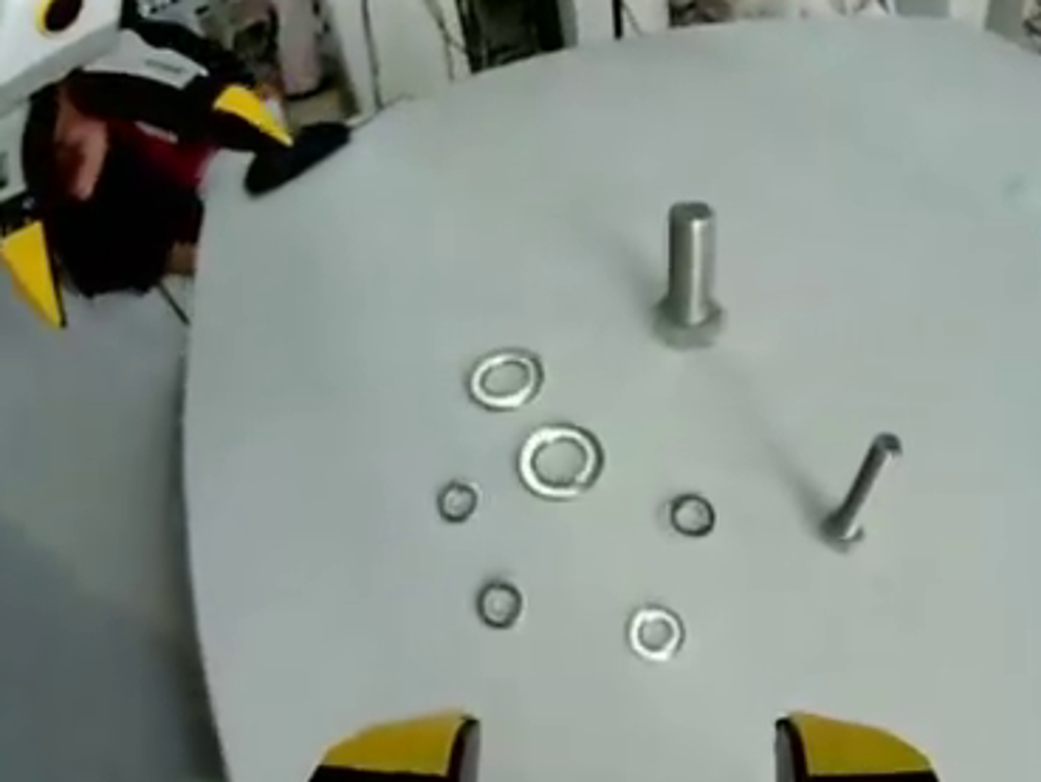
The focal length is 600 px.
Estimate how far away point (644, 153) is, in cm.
38.3
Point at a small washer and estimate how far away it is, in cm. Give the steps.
Location: (492, 391)
Edges: (469, 381), (543, 381)
Apparent size = 543 - 469 = 74 px
Actual size ≈ 3.5 cm
Depth = focal length · actual size / apparent size = 600 · 3.5 / 74 = 28.4 cm
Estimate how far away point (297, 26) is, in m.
2.472
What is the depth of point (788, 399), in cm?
24.9
